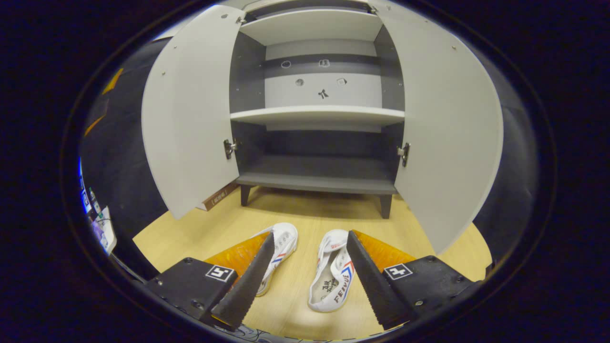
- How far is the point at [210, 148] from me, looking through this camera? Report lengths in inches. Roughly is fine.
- I'd estimate 13 in.
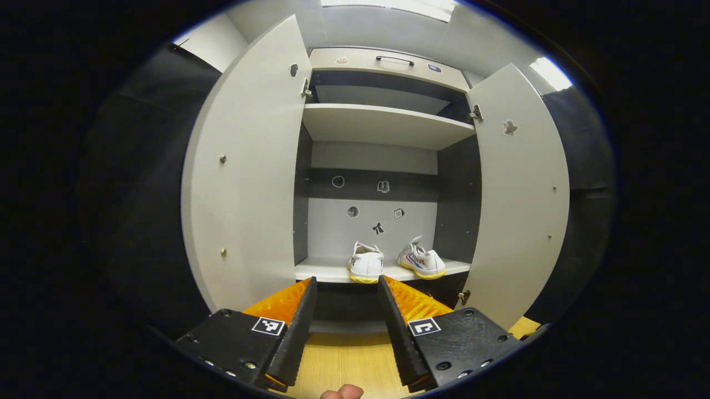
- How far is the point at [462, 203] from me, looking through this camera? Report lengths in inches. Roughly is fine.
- I'd estimate 18 in.
